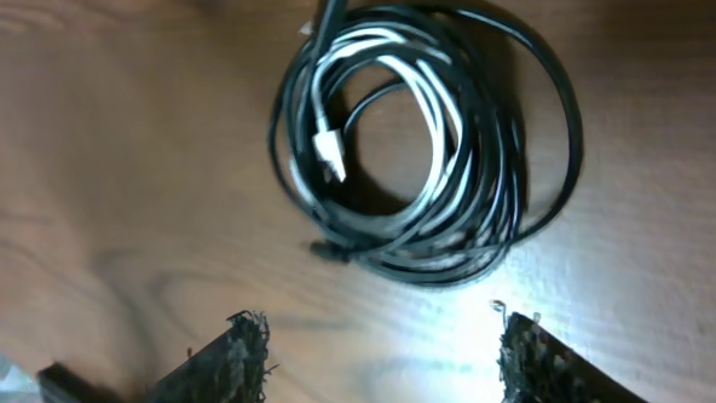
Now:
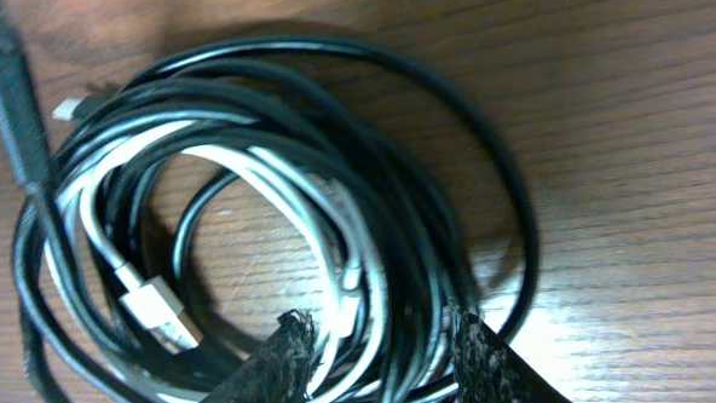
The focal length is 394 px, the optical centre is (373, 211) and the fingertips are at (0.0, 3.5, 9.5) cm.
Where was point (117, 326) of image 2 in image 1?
[305, 153]
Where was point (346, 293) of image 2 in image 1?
[445, 174]
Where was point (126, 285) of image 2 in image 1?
[319, 128]
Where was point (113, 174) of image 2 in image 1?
[336, 62]
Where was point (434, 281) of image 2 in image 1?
[499, 191]
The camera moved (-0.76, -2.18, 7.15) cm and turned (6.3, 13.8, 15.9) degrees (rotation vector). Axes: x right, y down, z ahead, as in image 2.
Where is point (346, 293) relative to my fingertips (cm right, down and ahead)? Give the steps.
In image 1: (445, 174)
Lens distortion: small
Without the rotation = (445, 174) rotated by (-6.3, -13.8, -15.9) degrees = (344, 212)
Shift in y = 212 − 293 = -81 px
Pixels from centre = 212 − 211 = 1 px
Depth = (focal length × move down − pixels from centre × move ahead) / shift = (394 × (-2.18) − 1 × 7.15) / (-81) = (-858.92 − 7.15) / (-81) = -866.07 / (-81) = 10.7 cm
Right of the camera = (x − centre x) × depth / focal length = (346 − 373) × 10.7 / 394 = -0.7 cm
Down from the camera = (y − centre y) × depth / focal length = (293 − 211) × 10.7 / 394 = 2.2 cm
Offset = (right, down, depth) − fingertips = (-0.7, 2.2, 10.7) − (0.0, 3.5, 9.5) = (-0.7, -1.3, 1.2) cm
Is that point where the fingertips would close? no
